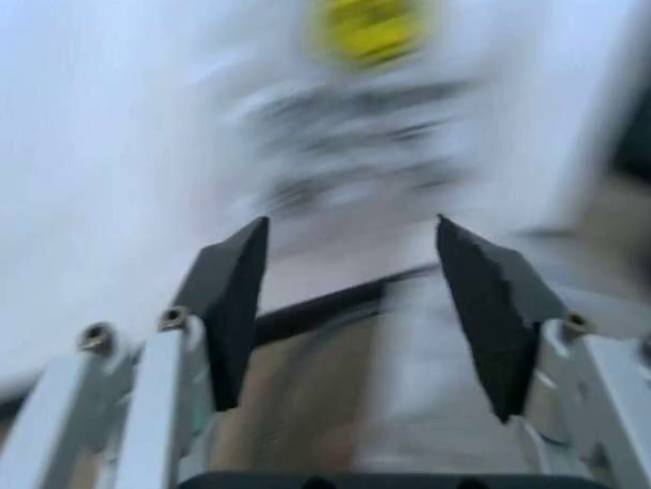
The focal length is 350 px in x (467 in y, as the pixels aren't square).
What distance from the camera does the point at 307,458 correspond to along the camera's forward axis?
1.522 ft

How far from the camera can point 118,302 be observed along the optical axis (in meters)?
0.427

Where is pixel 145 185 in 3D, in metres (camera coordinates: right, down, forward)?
(-0.191, -0.047, 0.369)

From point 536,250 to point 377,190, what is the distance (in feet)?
1.541

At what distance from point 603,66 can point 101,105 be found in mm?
656

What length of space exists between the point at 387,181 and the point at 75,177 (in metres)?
0.316

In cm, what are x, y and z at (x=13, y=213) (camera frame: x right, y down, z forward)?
(-30.6, -2.3, 33.9)

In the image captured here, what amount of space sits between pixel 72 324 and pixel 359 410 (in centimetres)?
38.0

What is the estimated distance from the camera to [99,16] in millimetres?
288

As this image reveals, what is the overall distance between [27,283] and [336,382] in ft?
1.279

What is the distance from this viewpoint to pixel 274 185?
0.343m

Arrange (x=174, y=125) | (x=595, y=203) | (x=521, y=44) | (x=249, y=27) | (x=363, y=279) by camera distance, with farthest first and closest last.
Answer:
(x=595, y=203) > (x=363, y=279) > (x=521, y=44) > (x=174, y=125) > (x=249, y=27)

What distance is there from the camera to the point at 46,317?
404mm

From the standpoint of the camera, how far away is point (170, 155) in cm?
36.2

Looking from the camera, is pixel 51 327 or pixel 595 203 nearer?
pixel 51 327

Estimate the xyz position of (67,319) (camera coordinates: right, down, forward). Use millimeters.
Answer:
(-310, 67, 415)

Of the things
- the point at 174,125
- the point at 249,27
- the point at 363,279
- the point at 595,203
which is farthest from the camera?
the point at 595,203

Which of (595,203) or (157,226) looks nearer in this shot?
(157,226)

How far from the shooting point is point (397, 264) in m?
0.563

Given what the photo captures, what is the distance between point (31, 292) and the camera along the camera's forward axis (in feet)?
1.260

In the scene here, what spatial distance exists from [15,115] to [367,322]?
47.7 cm

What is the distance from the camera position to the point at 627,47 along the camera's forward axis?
1.693 ft

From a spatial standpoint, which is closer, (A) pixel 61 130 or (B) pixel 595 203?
(A) pixel 61 130
